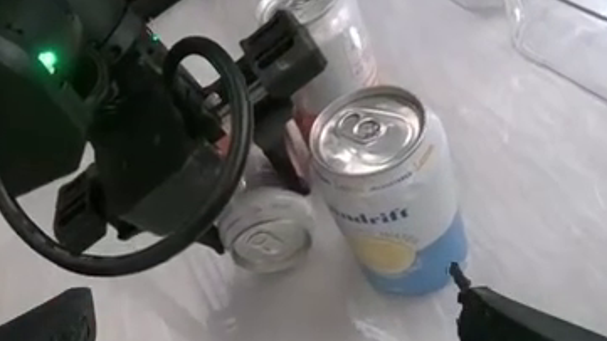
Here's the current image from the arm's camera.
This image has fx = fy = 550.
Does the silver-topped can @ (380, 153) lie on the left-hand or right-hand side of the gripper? Right, I think.
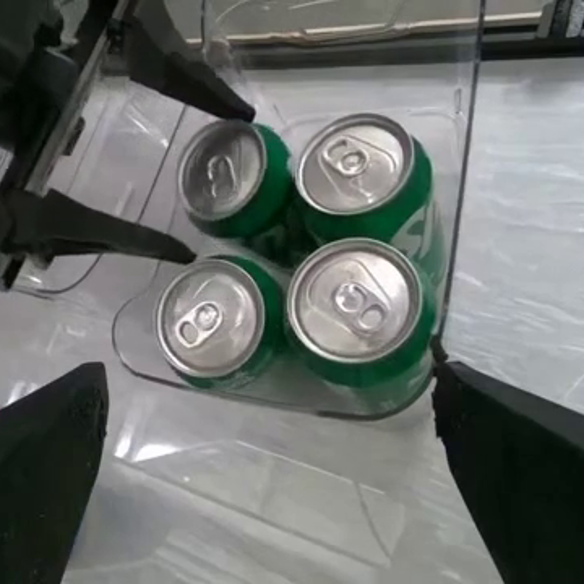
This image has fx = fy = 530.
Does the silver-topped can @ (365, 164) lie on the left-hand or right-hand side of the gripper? Right, I think.
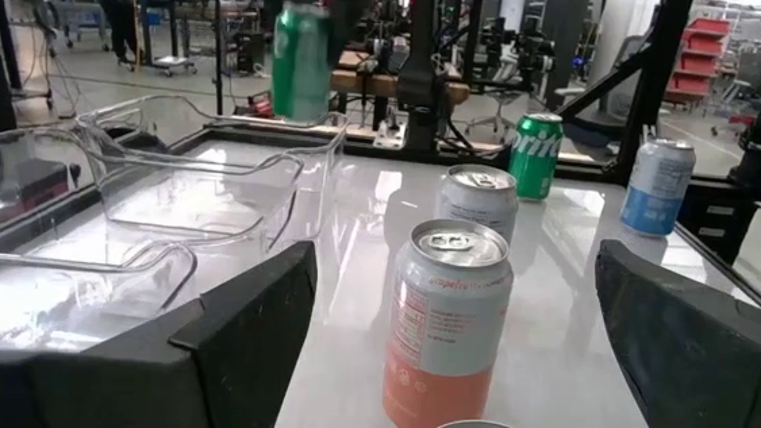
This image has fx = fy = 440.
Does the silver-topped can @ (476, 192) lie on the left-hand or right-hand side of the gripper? Right, I think.
